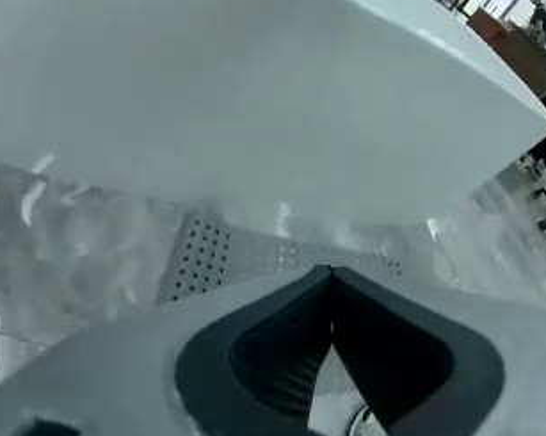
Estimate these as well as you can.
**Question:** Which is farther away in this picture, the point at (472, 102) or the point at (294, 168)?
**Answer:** The point at (294, 168) is farther.

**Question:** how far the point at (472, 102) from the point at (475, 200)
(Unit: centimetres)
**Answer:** They're about 102.0 cm apart.

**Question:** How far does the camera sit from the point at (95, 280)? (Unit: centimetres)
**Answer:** It's about 54.5 cm away.

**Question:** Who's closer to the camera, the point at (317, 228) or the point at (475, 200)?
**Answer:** The point at (317, 228) is nearer.

